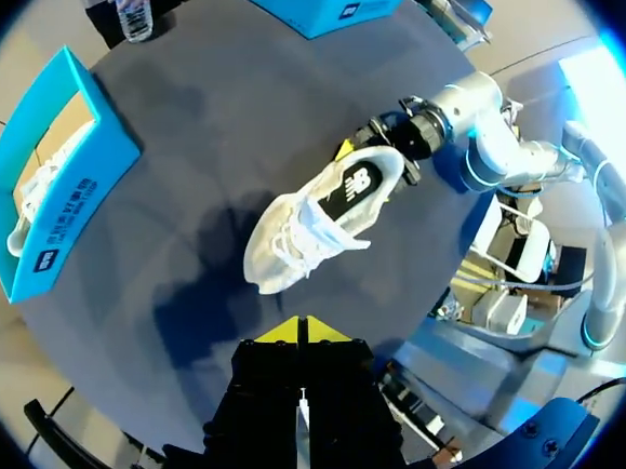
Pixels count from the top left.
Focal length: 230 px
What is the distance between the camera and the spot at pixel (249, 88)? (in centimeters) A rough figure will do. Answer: 34cm
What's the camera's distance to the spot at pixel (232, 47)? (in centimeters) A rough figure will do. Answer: 32cm
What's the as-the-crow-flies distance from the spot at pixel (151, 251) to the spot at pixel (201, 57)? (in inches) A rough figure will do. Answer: 15in
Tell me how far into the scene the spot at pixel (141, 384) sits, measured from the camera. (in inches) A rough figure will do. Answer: 11in
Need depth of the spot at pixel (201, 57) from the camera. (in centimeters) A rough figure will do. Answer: 30cm
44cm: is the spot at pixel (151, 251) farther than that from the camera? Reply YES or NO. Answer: NO
